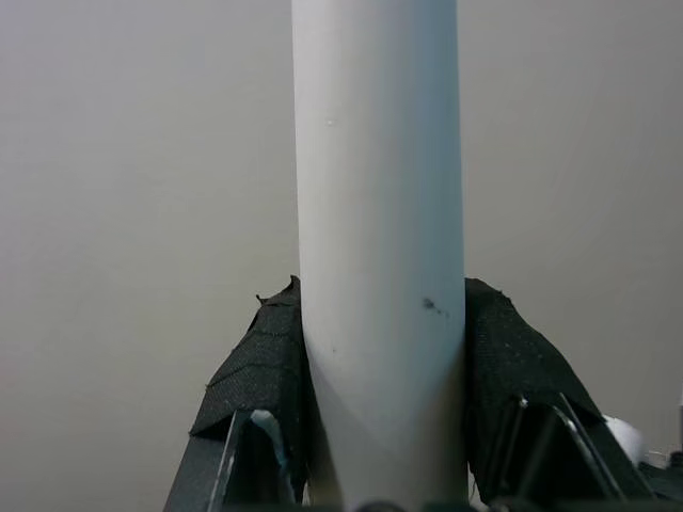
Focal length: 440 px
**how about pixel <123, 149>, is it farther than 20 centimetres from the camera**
Yes.

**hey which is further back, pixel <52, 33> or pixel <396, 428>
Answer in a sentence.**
It's pixel <52, 33>.

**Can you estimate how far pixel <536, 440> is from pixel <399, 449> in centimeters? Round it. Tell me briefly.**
2 centimetres or so.

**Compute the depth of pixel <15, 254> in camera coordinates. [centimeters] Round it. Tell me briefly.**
36 centimetres from the camera.

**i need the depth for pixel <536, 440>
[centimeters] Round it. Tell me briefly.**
6 centimetres from the camera.

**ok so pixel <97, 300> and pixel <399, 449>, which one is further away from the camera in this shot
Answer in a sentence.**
Pixel <97, 300> is the more distant one.

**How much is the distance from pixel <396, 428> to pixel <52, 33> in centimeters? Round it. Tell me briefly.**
approx 39 centimetres

